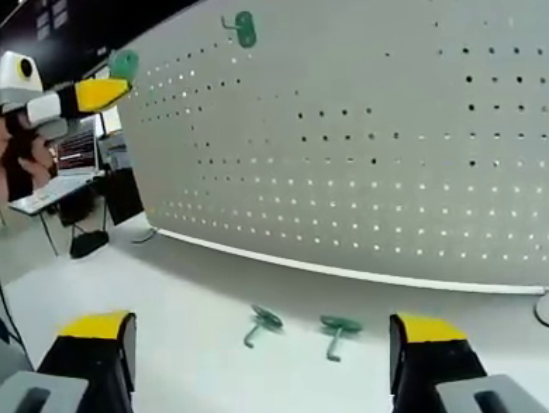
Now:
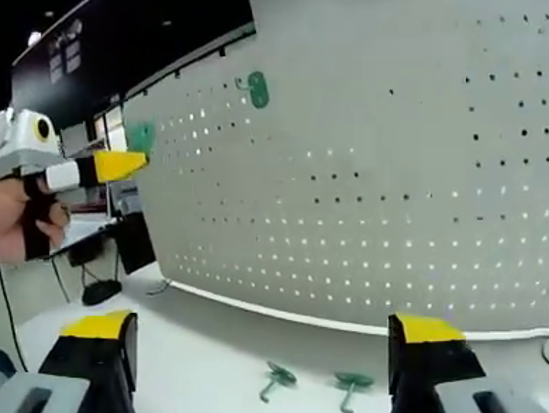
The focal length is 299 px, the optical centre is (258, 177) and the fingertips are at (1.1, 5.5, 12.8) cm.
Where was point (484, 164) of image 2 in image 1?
[478, 108]
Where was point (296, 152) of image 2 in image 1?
[283, 91]
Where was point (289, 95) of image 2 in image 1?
[277, 36]
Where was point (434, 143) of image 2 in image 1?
[426, 84]
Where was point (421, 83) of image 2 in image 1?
[413, 26]
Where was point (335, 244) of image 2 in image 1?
[323, 184]
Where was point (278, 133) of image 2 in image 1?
[265, 73]
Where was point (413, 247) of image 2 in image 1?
[403, 189]
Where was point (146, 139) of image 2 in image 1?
[128, 66]
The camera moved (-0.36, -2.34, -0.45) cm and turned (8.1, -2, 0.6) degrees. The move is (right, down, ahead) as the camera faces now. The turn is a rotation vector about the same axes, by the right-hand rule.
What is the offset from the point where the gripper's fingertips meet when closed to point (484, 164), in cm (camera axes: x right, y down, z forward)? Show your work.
Same point in image 1: (478, 108)
Lens distortion: too large to triangulate
Depth by eye ≈ 22.0 cm
Right of the camera ≈ 21.2 cm
Down from the camera ≈ -1.3 cm
Offset = (right, down, depth) − fingertips = (21.2, -1.3, 22.0) − (1.1, 5.5, 12.8) = (20.1, -6.8, 9.2) cm
Between the fingers? no
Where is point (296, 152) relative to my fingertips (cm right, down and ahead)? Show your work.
Same point in image 1: (283, 91)
Lens distortion: too large to triangulate
Depth by eye ≈ 34.2 cm
Right of the camera = (x − centre x) × depth / focal length = (296 − 258) × 34.2 / 299 = 4.3 cm
Down from the camera = (y − centre y) × depth / focal length = (152 − 177) × 34.2 / 299 = -2.9 cm
Offset = (right, down, depth) − fingertips = (4.3, -2.9, 34.2) − (1.1, 5.5, 12.8) = (3.2, -8.4, 21.4) cm
Between the fingers? no
